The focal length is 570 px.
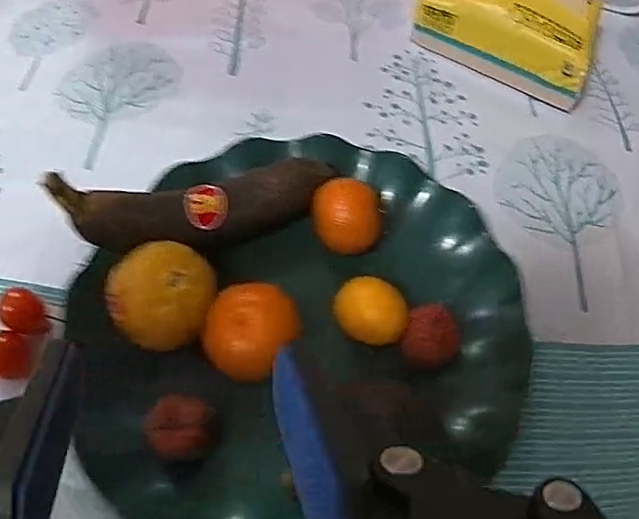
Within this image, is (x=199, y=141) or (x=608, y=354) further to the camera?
(x=199, y=141)

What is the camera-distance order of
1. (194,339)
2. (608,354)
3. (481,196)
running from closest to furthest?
(194,339)
(608,354)
(481,196)

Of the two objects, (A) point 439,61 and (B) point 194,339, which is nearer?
(B) point 194,339

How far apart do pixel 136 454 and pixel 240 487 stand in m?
0.052

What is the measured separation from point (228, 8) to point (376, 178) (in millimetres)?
217

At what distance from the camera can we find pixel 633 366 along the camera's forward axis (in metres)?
0.292

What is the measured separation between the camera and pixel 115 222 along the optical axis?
26.4 cm

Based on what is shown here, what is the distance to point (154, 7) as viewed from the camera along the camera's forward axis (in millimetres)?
426

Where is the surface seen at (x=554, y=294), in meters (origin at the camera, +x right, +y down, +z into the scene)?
(0.140, 0.023, 0.312)

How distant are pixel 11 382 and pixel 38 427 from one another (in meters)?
0.232

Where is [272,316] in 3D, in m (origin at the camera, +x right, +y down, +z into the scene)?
(-0.021, 0.026, 0.255)

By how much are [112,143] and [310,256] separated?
16.0 centimetres

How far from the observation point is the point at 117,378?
0.267 metres

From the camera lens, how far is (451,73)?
1.289ft

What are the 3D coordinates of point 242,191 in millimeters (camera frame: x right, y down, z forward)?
(-40, -36, 294)

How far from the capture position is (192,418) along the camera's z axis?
0.243 meters

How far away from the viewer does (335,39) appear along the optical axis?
40.8 cm

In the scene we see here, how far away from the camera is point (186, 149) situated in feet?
1.162

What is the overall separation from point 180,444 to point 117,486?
0.122 ft

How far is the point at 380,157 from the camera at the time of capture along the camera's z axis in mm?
321

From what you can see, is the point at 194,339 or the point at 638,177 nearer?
the point at 194,339

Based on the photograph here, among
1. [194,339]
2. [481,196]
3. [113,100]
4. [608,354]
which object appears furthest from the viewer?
[113,100]

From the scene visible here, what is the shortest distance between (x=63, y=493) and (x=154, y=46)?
0.329 metres
